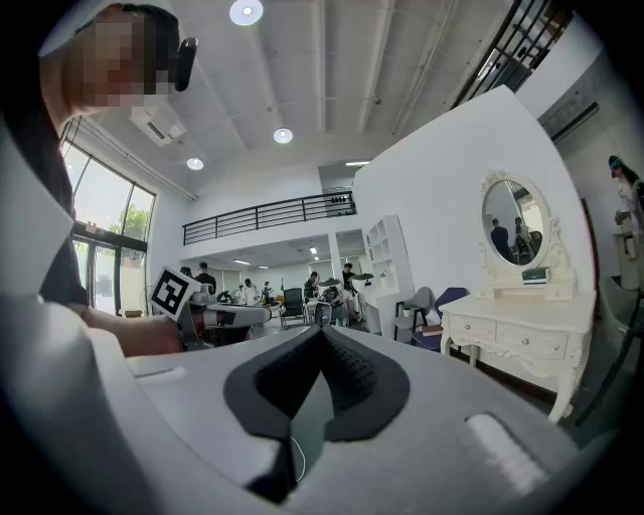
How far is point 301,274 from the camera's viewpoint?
5.456 m

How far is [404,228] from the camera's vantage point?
6.566ft

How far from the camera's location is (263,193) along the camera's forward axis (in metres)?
4.250

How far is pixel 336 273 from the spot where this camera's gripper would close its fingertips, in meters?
3.739

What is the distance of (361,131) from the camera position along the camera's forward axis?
14.143 ft

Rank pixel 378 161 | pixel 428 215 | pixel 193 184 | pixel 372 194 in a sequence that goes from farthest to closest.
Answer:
pixel 193 184 → pixel 372 194 → pixel 378 161 → pixel 428 215

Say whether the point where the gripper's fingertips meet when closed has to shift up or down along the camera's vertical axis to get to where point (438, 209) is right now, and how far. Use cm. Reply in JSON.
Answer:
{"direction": "up", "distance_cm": 51.3}

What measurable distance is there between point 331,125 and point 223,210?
4.430m

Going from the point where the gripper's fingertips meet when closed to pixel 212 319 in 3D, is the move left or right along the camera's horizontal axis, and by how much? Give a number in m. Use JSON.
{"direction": "left", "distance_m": 0.166}

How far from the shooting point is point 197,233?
13.496ft

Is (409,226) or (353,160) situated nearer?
(409,226)

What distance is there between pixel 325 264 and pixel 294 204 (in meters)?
2.375

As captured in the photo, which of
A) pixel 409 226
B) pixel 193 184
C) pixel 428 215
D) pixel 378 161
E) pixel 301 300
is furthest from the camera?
pixel 193 184

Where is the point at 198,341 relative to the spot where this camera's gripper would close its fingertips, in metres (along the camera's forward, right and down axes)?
(0.063, -0.176, 0.074)

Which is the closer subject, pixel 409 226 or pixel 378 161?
pixel 409 226

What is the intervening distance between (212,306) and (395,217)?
7.716 feet

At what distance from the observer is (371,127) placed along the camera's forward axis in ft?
13.858

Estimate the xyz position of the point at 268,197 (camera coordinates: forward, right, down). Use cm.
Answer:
(424.2, -163.1, -172.2)

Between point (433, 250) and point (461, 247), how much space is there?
1.299 ft

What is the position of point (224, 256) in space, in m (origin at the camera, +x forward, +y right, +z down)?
(4.455, -3.180, 0.053)

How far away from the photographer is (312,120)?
3.788m

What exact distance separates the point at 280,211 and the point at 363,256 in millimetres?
3034

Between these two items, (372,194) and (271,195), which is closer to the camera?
(372,194)

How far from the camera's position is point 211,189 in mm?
4255

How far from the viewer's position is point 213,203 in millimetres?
4218

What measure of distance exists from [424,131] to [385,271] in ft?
6.821

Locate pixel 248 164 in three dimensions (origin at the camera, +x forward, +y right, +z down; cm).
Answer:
(427.2, -245.2, -298.1)
